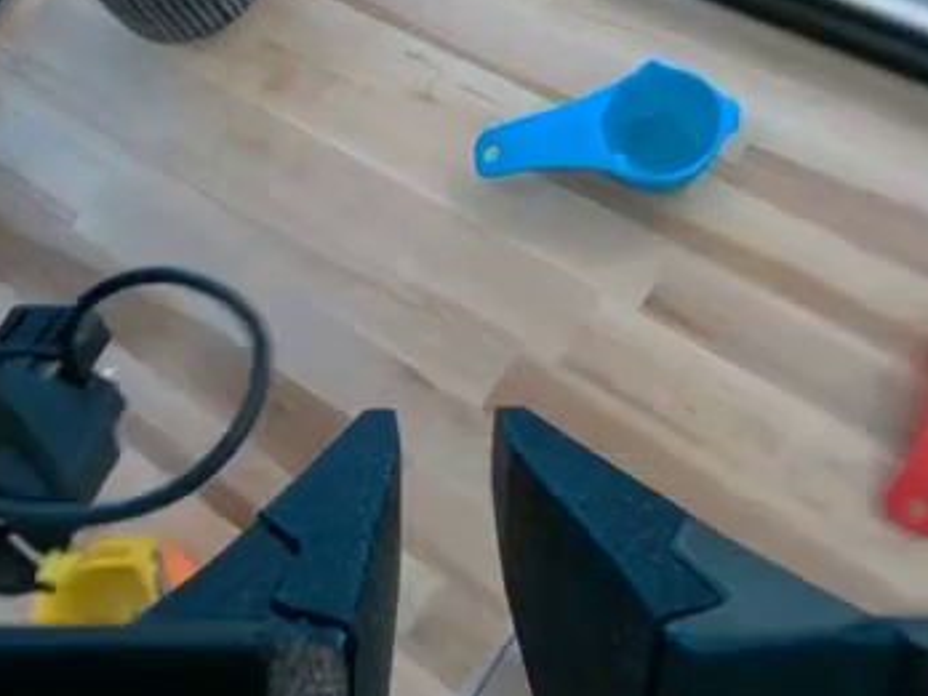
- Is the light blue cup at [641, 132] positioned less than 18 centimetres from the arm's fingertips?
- No.
